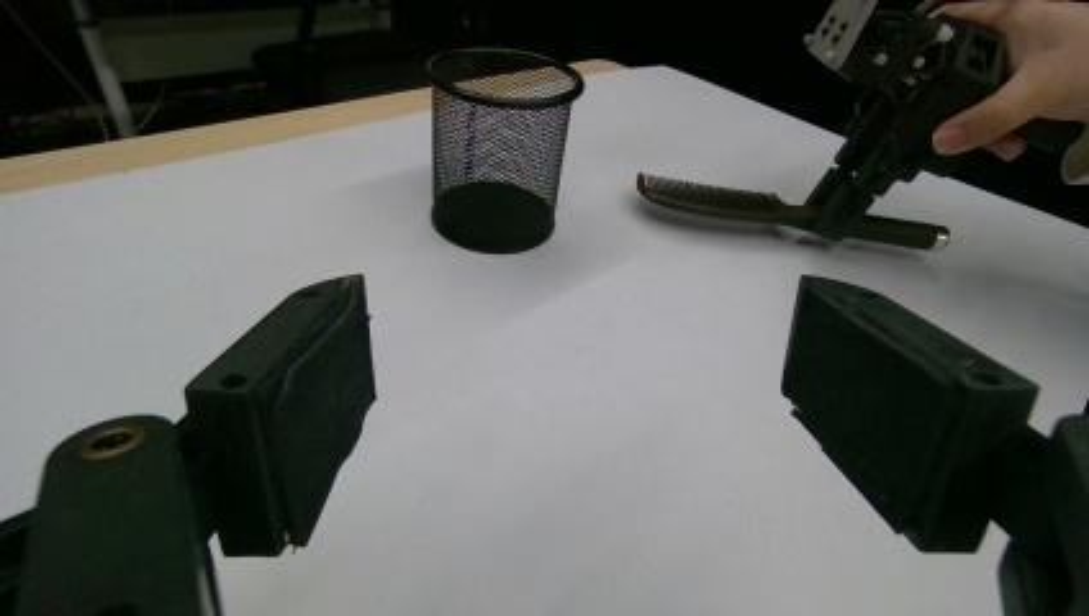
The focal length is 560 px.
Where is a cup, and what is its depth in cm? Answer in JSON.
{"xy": [496, 183], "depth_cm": 32.1}
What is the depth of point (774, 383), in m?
0.294
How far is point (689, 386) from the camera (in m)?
0.287
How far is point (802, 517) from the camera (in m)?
0.236
